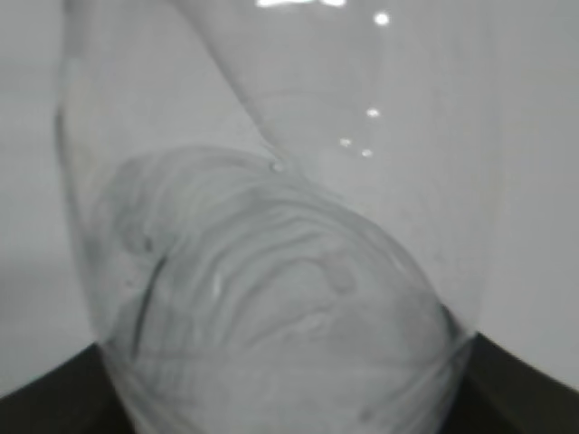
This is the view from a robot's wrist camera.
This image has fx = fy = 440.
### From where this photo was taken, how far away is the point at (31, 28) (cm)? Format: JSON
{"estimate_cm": 47.3}

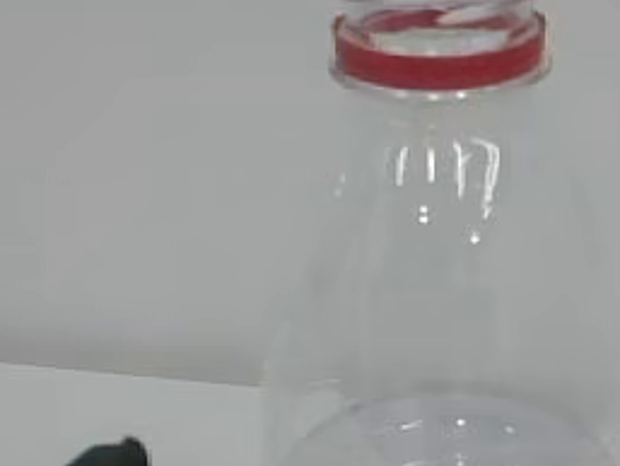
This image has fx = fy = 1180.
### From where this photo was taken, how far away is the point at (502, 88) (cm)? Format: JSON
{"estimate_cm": 16.3}

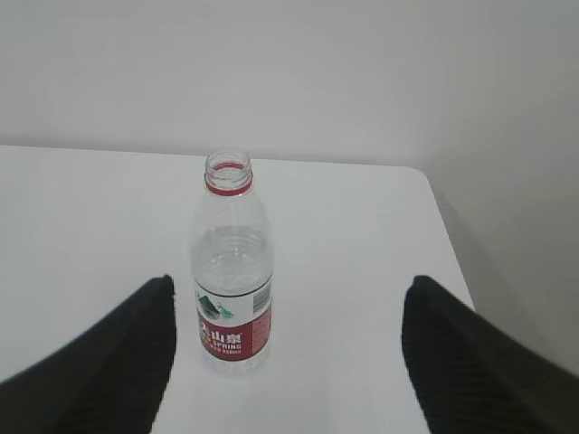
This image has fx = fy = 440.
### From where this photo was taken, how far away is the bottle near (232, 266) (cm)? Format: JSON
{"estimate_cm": 31.5}

